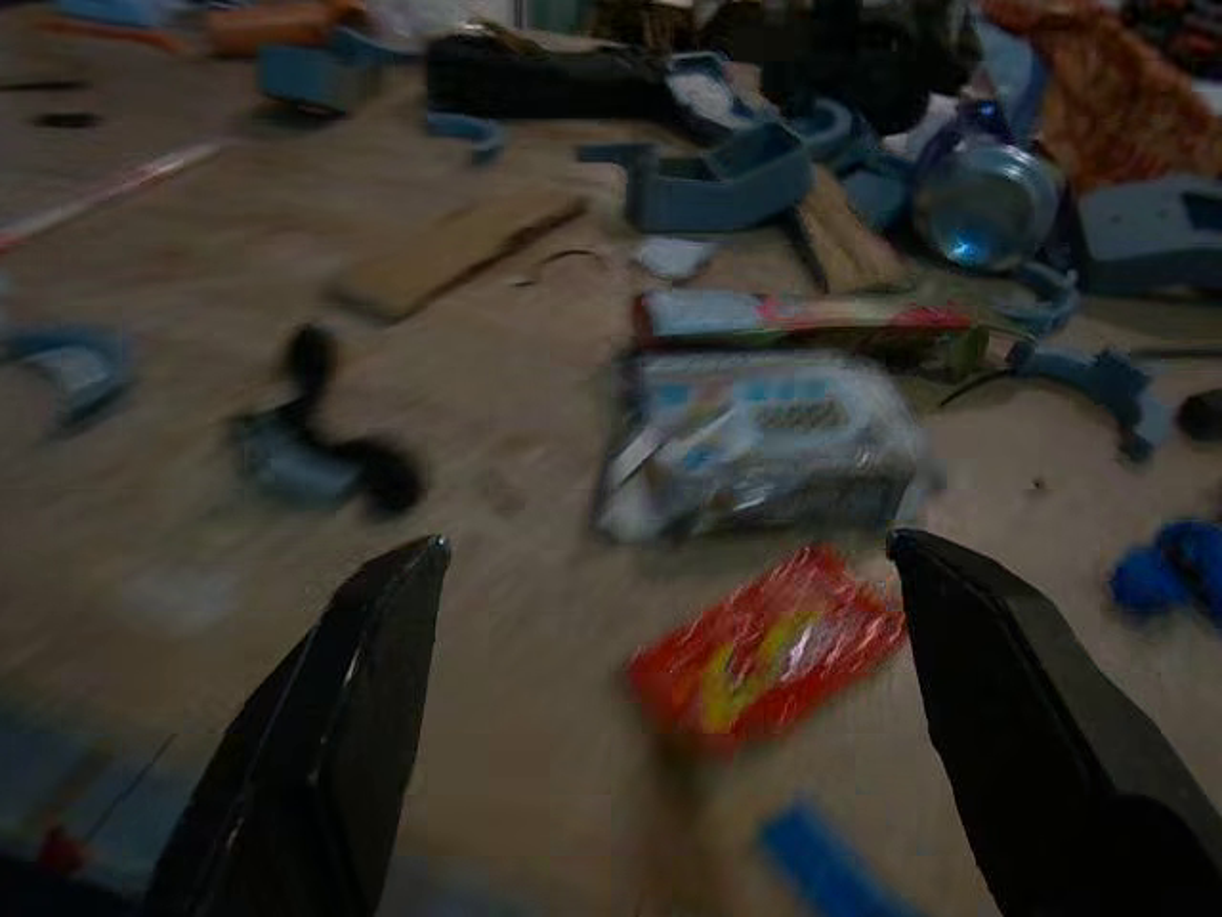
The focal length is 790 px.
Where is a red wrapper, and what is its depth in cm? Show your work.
Position in the image: (766, 640)
Edges: (730, 594), (808, 717)
Span in pixels = sqrt((808 - 730)**2 + (717 - 594)**2) = 146 px
Actual span ~ 3.8 cm
Depth = focal length * actual span / span in pixels = 790 * 3.8 / 146 = 20.6 cm
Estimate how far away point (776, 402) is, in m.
0.261
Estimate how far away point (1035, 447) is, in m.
0.282
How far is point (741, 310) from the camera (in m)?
0.292
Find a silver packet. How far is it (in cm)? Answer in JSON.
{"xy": [762, 438], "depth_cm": 24.6}
